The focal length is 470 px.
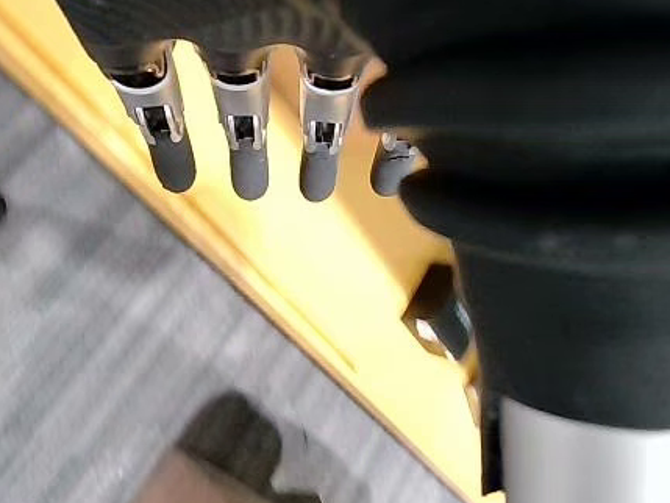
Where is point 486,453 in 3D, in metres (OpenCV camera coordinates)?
(0.022, 0.030, 0.071)

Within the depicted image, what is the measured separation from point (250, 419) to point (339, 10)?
68.5cm

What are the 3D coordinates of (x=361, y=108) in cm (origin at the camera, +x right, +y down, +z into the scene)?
(0.4, -2.2, 7.3)

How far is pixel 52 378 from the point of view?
492 mm

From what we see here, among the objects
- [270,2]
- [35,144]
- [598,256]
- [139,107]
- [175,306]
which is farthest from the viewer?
[175,306]

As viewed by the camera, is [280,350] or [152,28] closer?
[152,28]

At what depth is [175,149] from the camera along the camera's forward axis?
0.144 metres

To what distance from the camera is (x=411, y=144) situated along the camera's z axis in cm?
7.0

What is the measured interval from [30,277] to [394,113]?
0.524 meters

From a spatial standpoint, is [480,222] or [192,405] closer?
[480,222]

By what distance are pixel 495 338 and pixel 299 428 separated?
2.436 feet

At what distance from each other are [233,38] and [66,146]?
1.599 feet

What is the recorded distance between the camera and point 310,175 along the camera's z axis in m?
0.167

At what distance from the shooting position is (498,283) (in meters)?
0.058

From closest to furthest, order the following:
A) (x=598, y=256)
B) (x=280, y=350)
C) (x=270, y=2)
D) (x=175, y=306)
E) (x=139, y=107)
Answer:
1. (x=598, y=256)
2. (x=270, y=2)
3. (x=139, y=107)
4. (x=175, y=306)
5. (x=280, y=350)

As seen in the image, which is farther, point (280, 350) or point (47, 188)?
point (280, 350)

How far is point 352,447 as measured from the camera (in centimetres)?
84.1

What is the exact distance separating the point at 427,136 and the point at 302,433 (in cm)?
75.7

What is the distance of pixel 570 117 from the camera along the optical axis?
0.156 feet

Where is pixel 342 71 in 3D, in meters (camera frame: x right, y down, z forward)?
(0.002, -0.043, 0.115)

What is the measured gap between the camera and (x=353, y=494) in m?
0.854

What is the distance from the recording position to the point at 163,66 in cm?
11.4

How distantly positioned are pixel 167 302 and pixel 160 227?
95 millimetres
